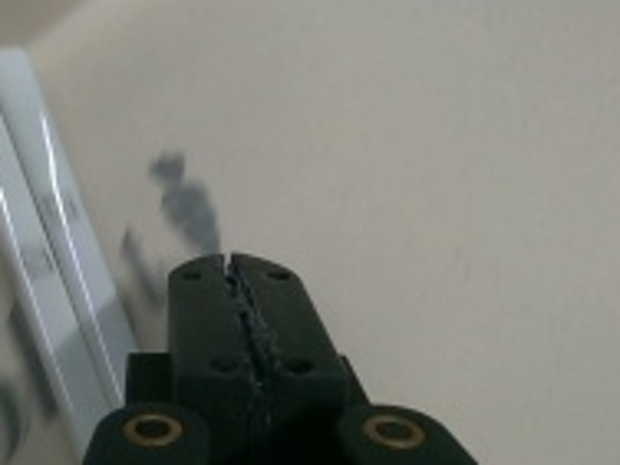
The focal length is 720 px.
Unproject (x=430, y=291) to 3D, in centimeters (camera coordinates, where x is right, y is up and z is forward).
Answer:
(2.0, -1.1, 13.2)

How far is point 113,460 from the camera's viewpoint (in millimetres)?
62

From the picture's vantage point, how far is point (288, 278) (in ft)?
0.313

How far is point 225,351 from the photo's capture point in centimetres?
7.8

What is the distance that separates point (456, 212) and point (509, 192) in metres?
0.012

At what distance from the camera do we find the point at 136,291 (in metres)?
0.115

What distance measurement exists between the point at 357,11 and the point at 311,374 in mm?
97

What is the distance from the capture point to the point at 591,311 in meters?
0.140

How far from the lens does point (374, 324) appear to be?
12.6 cm

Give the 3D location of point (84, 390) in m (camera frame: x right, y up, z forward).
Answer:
(-0.035, -0.025, 0.107)

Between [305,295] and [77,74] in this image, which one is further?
[77,74]

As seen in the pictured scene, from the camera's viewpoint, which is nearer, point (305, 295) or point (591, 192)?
point (305, 295)

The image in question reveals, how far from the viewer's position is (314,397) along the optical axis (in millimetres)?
76

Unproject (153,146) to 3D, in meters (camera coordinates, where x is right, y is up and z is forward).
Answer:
(-0.028, 0.015, 0.126)

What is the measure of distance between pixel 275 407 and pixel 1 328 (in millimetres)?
55

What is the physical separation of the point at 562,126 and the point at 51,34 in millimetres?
101

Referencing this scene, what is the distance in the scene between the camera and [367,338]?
125 millimetres

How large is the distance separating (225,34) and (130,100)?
0.080 feet

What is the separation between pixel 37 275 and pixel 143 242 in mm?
19

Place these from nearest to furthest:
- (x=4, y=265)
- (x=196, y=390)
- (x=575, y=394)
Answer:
(x=196, y=390) < (x=4, y=265) < (x=575, y=394)

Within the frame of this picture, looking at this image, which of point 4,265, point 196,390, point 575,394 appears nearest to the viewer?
point 196,390

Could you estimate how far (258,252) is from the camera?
4.91 inches

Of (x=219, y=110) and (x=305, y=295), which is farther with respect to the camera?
(x=219, y=110)
